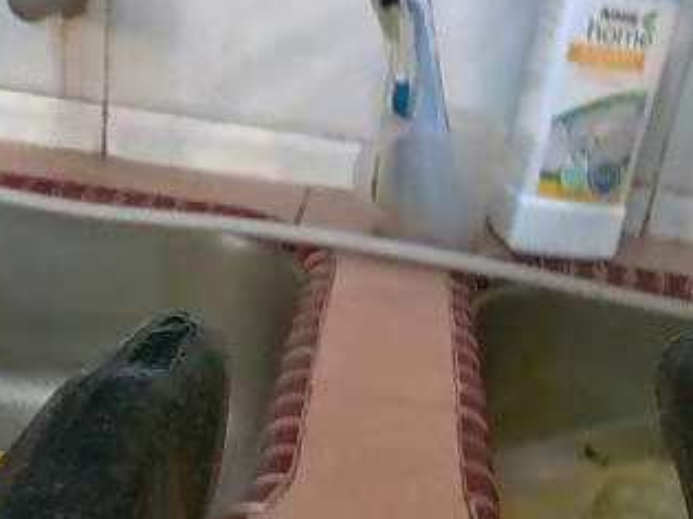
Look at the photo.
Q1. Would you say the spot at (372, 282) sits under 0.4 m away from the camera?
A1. No.

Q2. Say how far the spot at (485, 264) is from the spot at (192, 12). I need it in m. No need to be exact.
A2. 0.26 m.

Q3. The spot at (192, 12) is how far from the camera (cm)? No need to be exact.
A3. 60 cm.

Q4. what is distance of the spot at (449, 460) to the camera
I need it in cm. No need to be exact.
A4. 34 cm.

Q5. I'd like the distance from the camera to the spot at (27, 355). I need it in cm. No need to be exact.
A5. 59 cm.

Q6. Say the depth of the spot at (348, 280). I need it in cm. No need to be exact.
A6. 49 cm.

